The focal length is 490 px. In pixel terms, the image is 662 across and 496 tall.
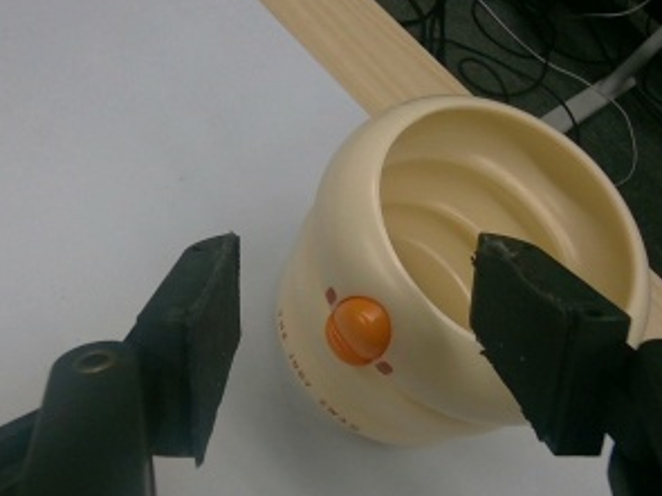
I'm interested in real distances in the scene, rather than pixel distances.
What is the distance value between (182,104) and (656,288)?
298 mm

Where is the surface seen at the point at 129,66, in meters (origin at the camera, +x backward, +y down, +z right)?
(-0.246, -0.094, -0.105)

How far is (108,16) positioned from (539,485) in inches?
12.21

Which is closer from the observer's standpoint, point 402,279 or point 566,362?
point 566,362

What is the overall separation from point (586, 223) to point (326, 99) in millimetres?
159

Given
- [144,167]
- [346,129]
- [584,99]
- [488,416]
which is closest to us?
[488,416]

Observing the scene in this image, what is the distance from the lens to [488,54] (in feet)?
4.385

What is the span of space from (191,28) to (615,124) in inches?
55.72

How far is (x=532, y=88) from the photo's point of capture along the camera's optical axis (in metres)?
1.323

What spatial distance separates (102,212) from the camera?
0.688 feet

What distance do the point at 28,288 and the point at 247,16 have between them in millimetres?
193

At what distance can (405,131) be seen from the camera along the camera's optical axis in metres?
0.137

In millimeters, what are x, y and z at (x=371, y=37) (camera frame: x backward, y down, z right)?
(-332, -144, 27)

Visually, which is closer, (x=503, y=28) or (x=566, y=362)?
(x=566, y=362)

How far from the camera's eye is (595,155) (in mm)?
1293

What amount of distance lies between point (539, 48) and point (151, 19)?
1414 millimetres

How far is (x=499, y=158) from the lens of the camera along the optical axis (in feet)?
0.540

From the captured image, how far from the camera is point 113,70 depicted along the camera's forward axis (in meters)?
0.243

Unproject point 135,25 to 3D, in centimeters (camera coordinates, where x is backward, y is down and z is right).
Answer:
(-25.9, -12.1, -10.6)

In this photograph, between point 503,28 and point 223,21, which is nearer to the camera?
point 223,21

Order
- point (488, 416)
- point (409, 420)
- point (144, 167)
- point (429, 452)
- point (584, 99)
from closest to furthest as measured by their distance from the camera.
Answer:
point (488, 416)
point (409, 420)
point (429, 452)
point (144, 167)
point (584, 99)

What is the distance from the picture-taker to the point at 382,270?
12.0cm

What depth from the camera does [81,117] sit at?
0.743 feet
